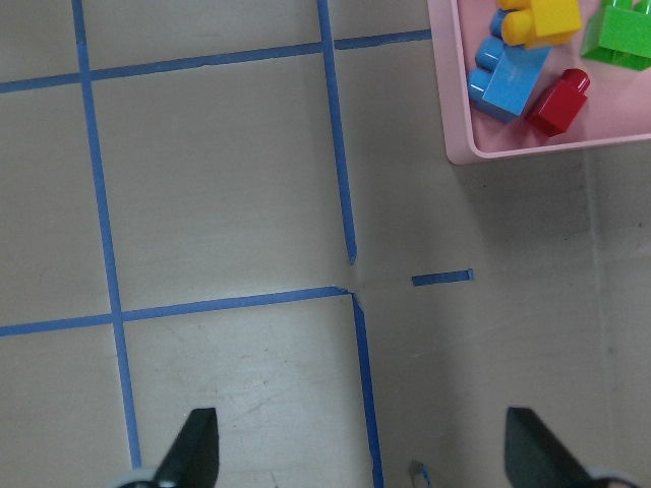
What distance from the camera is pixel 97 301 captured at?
1.535ft

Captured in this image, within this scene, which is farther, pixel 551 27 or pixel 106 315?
pixel 106 315

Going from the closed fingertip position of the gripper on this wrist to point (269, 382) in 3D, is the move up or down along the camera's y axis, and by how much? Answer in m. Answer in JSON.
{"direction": "down", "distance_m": 0.081}

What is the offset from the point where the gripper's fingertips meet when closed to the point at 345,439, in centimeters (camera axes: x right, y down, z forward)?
(0.4, 13.9, 31.1)

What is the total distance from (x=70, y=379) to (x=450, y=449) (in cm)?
38.7

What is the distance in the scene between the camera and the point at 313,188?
1.519 ft

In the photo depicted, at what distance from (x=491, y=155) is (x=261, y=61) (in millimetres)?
240

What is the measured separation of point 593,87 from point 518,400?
0.32 meters

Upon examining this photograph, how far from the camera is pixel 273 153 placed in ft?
1.52

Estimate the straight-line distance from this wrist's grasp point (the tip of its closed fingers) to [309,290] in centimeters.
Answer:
30.7

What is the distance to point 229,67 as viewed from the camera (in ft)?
1.51

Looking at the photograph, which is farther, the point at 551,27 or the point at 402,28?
the point at 402,28

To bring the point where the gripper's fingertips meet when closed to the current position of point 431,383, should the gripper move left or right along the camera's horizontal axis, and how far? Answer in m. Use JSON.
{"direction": "right", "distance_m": 0.090}

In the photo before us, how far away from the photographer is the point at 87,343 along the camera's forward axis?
470 millimetres

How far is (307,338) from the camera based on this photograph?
468 millimetres

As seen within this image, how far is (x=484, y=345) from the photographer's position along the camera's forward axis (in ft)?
1.54

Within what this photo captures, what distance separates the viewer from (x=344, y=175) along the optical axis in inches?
18.21

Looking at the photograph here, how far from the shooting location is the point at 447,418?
0.47m

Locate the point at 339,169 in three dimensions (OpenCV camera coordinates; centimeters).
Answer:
(0.9, -7.3, 46.2)

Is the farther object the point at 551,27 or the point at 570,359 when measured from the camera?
the point at 570,359

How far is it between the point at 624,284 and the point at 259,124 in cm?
39.3

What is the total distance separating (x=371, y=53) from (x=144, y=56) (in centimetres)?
22.1

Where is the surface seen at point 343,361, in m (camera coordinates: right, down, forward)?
(0.013, 0.118, 0.469)

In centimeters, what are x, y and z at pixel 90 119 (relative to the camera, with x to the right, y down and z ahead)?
(-23.6, -12.2, 46.1)

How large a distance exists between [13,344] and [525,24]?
566 millimetres
